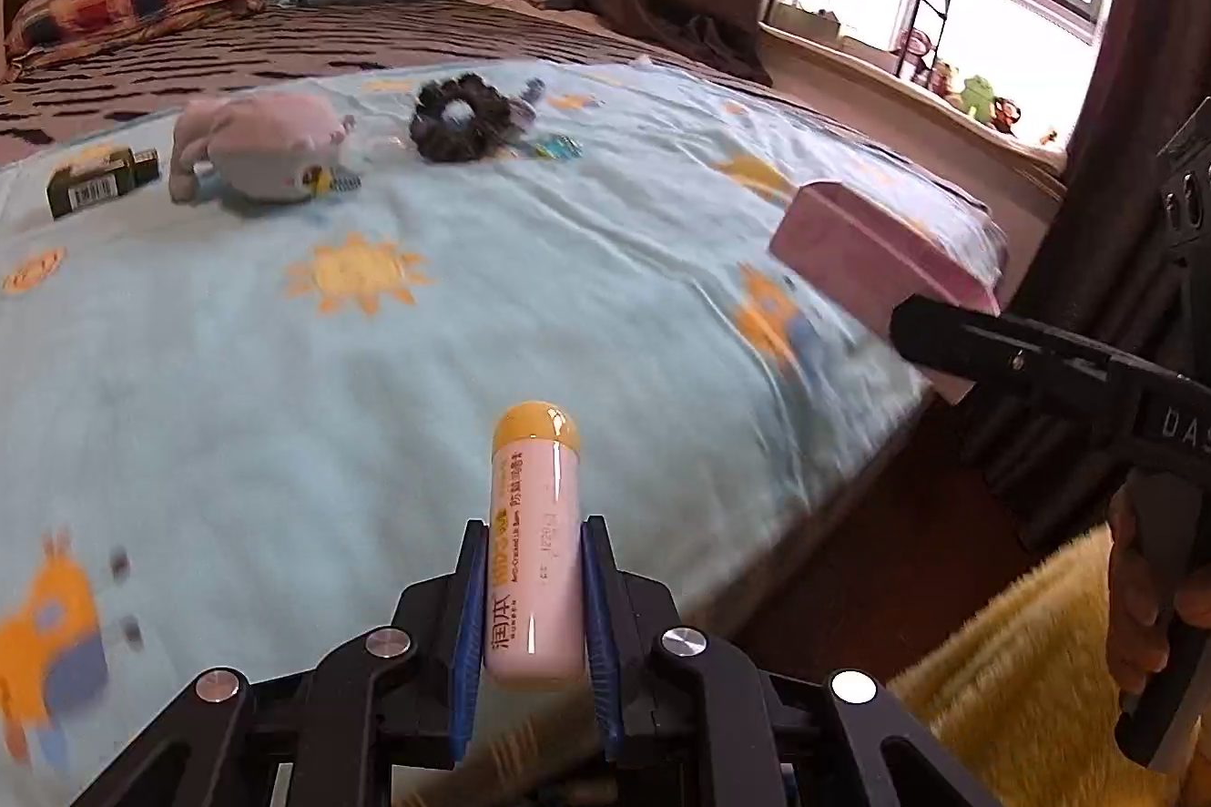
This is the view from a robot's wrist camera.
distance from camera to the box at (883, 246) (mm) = 128
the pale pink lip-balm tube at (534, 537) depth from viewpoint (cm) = 10.8
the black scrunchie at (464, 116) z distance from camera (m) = 0.323
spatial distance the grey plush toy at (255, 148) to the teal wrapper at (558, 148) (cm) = 20.3
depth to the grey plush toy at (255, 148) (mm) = 237
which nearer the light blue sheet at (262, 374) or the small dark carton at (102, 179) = light blue sheet
